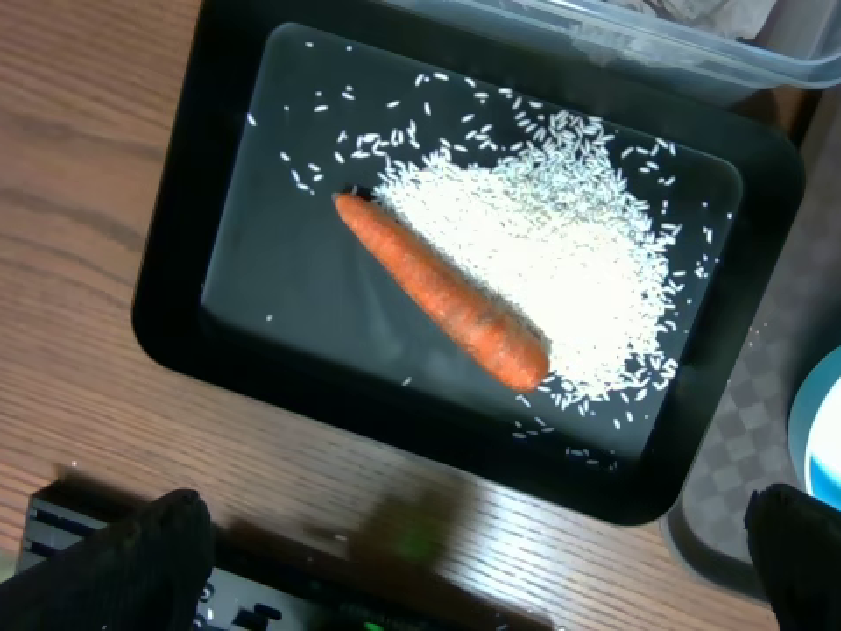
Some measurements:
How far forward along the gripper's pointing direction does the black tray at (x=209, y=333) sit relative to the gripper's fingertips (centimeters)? ~19.8 centimeters.
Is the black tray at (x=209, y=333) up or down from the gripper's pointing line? Down.
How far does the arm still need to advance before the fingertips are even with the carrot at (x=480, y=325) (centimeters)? ~16.6 centimeters.
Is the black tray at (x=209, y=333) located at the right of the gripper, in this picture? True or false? False.
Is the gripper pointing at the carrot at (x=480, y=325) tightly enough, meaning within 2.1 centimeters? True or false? False.
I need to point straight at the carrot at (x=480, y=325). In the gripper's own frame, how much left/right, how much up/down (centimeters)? Right: 0.3 centimeters, down: 4.8 centimeters.
